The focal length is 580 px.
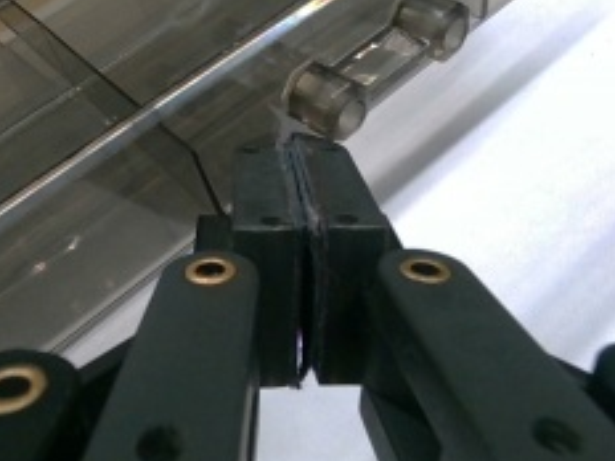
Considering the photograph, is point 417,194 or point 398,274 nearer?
point 398,274

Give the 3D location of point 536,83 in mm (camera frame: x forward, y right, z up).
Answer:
(210, 80, 52)

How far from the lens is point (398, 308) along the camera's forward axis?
0.242 feet

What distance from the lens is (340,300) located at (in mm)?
90

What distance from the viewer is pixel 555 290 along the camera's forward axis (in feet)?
0.524

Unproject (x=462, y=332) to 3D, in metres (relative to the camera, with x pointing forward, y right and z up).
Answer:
(0.069, 0.018, -0.012)

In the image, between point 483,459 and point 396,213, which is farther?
point 396,213

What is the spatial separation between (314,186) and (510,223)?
0.096 m

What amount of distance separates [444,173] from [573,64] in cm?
6.7

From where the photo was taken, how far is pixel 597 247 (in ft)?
0.542

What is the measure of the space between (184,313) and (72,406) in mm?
16

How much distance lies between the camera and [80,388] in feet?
0.208

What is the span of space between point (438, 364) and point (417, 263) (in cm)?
2.1

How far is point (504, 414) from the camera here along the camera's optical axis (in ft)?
0.188

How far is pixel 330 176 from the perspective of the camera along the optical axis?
102 millimetres

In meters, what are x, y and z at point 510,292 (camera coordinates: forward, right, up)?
(0.162, 0.055, -0.017)

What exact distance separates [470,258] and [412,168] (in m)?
0.040

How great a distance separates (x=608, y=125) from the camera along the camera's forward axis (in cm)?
19.1

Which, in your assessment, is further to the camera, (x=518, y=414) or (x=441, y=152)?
(x=441, y=152)

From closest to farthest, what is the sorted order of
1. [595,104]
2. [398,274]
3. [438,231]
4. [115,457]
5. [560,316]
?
[115,457] < [398,274] < [560,316] < [438,231] < [595,104]

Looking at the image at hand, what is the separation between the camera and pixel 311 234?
0.090 meters

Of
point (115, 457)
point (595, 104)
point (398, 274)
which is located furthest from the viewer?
point (595, 104)

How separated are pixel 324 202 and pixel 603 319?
97mm
